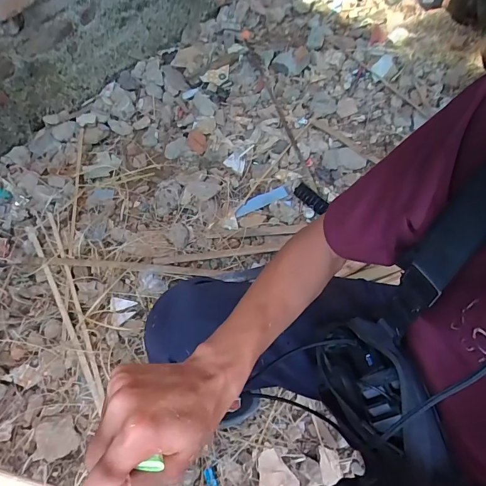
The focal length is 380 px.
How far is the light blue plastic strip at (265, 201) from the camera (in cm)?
122.5
